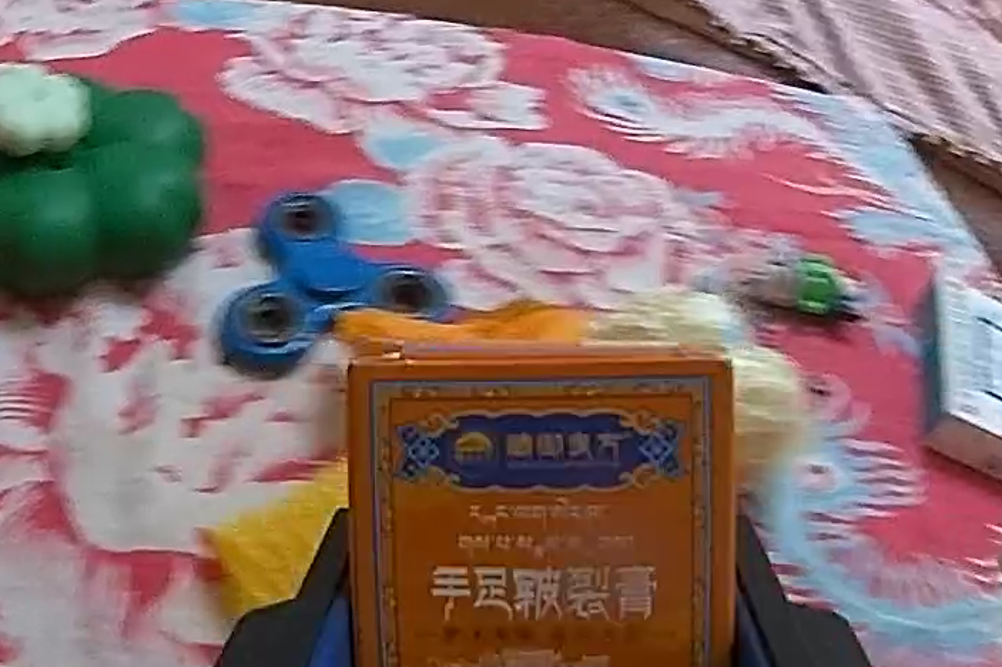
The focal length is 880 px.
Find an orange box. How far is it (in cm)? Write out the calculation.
Pixel: (540, 550)
Edge pixels: (348, 535), (734, 541)
Apparent span = sqrt((734 - 348)^2 + (541 - 535)^2) = 386 px
Physical span: about 4.4 cm
Depth = focal length * physical span / apparent span = 880 * 4.4 / 386 = 10.0 cm
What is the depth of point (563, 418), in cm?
9.7
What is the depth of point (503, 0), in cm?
80.8
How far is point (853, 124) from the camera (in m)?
0.469
